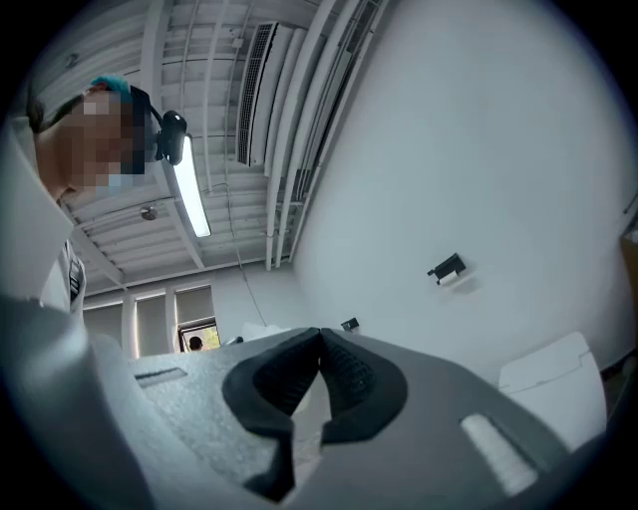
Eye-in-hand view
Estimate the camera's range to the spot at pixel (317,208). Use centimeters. About 183.3 centimeters
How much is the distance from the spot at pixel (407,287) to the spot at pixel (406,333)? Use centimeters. About 40.0 centimeters
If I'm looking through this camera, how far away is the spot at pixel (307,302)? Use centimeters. About 262.5 centimeters
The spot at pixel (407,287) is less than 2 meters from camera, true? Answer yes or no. Yes
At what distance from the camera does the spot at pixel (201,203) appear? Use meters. About 1.294 meters
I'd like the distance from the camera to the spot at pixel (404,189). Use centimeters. About 88.3 centimeters
